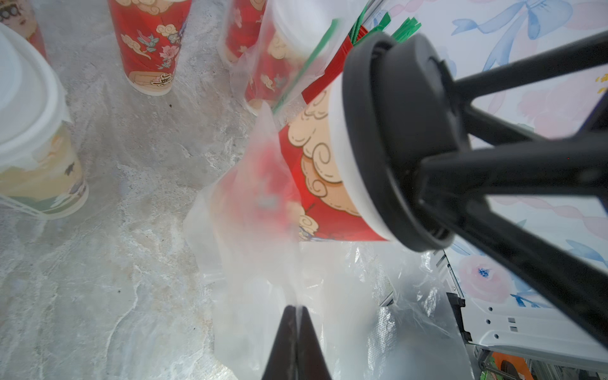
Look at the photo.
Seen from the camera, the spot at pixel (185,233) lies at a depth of 29.0 cm.
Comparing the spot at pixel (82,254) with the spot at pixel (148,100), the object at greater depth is the spot at pixel (148,100).
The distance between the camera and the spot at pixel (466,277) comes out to 64.7 cm.
